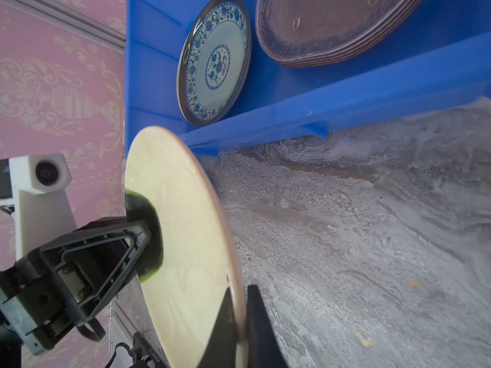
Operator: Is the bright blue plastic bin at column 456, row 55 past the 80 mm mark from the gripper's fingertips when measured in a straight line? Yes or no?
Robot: yes
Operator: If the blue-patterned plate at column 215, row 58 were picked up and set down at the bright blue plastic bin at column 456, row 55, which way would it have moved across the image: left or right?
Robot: right
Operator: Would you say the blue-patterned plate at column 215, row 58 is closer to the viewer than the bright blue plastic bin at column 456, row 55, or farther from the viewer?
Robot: farther
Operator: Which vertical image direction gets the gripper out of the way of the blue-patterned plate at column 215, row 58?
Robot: down
